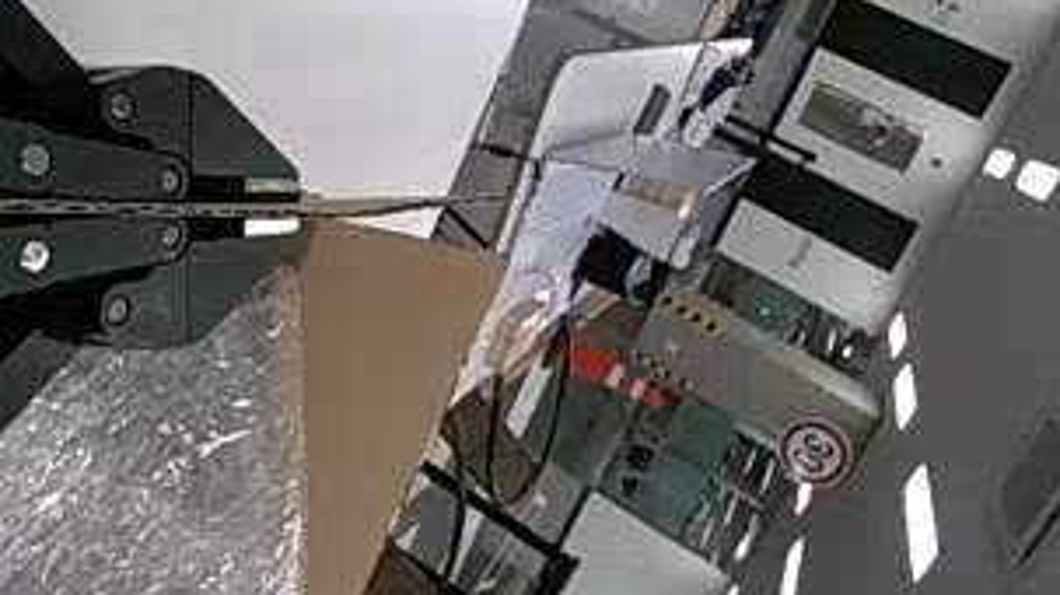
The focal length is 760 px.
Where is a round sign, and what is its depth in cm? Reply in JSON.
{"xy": [816, 446], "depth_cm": 479.4}
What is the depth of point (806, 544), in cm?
793.6
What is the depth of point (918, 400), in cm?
685.6
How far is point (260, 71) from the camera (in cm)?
34.9
